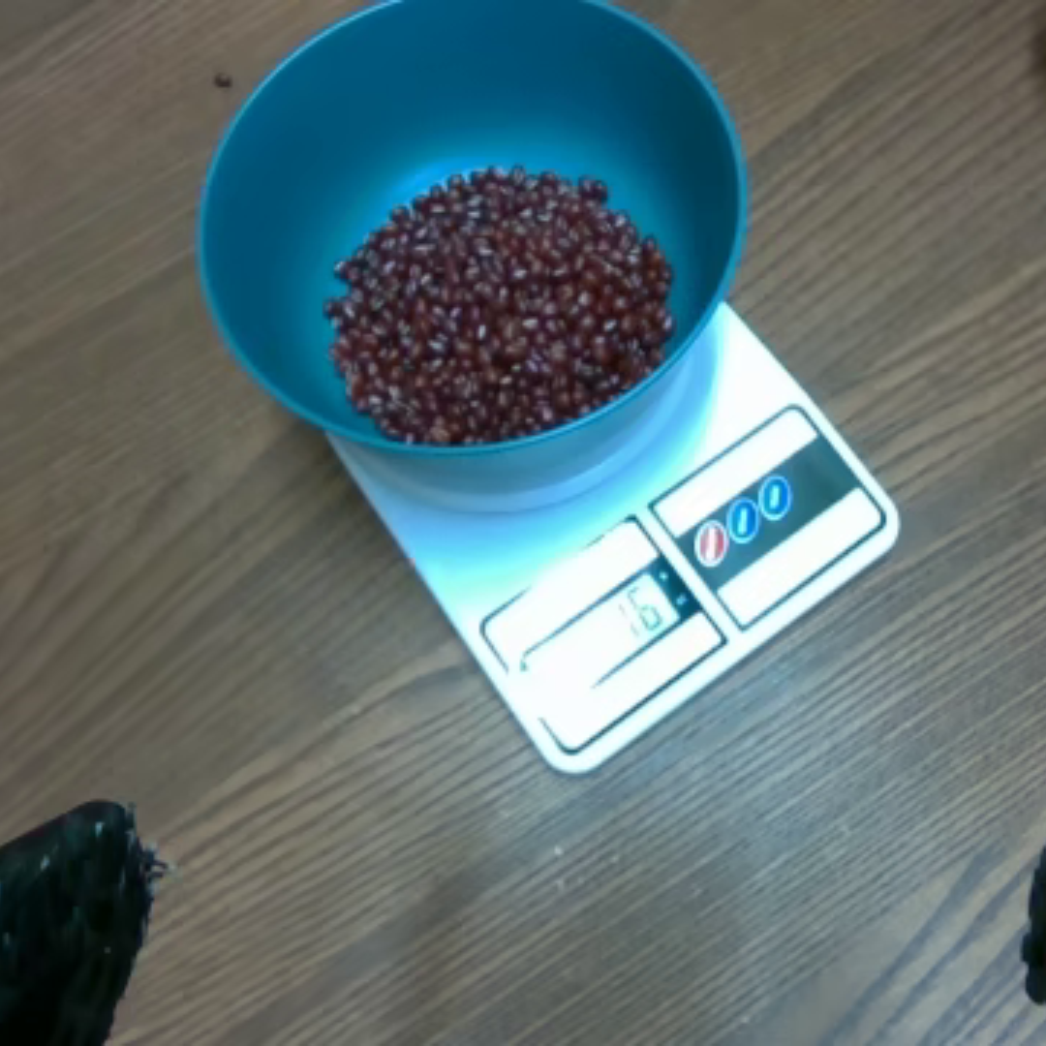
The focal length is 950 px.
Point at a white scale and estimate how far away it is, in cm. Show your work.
Location: (617, 579)
Edge pixels: (448, 614), (792, 380)
Size in pixels = sqrt((792 - 448)^2 + (614 - 380)^2) = 416 px
Real size: about 15.1 cm
Depth = focal length * real size / size in pixels = 950 * 15.1 / 416 = 34.5 cm
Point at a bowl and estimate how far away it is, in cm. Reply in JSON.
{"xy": [443, 88], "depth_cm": 33.7}
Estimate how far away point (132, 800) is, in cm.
33.5
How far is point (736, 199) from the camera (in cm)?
28.2
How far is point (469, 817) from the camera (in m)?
0.328
